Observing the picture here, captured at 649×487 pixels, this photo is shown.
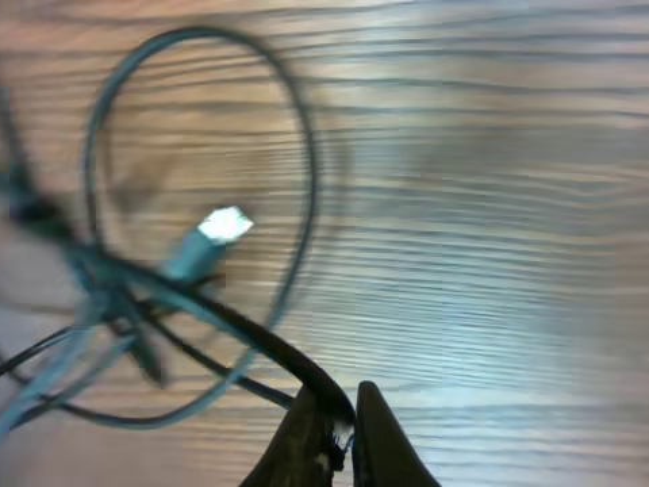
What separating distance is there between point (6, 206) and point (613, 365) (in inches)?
11.37

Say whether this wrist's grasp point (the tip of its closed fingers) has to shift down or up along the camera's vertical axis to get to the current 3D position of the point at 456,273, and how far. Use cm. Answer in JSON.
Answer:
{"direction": "up", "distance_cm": 2.3}

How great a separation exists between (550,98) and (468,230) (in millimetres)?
52

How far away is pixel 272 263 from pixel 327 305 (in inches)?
1.19

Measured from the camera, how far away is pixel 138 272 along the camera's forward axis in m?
0.217

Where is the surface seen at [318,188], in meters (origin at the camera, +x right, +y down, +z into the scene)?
(-0.002, -0.022, 0.173)

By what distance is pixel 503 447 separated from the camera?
19.2cm

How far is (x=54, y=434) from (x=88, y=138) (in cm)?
21.4

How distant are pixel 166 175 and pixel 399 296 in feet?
0.367

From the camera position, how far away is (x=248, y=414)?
0.770ft

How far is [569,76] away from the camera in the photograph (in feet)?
0.431

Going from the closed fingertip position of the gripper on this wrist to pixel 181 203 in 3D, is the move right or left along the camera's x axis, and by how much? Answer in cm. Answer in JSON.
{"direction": "left", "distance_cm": 6.8}

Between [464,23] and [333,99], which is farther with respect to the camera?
[333,99]

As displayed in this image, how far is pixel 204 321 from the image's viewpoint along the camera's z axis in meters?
0.219

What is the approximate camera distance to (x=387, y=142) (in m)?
0.158

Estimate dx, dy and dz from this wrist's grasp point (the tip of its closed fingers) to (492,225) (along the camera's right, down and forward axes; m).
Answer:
(0.056, -0.041, 0.062)

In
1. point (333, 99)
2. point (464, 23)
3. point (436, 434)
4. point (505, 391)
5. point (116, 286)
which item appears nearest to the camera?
point (464, 23)

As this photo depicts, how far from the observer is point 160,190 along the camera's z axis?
19.7cm

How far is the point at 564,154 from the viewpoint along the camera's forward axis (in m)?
0.140

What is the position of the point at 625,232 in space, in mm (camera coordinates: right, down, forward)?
(103, -4, 143)

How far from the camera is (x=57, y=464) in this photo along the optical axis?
0.313 meters

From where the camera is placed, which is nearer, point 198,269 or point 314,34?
point 314,34

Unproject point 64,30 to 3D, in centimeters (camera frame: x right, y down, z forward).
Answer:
(-10.5, -8.6, 18.2)

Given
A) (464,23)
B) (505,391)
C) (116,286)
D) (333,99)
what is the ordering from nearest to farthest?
(464,23), (333,99), (505,391), (116,286)

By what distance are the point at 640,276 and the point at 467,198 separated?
66 millimetres

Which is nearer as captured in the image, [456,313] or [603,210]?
[603,210]

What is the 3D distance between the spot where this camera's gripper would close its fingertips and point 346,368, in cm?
11.0
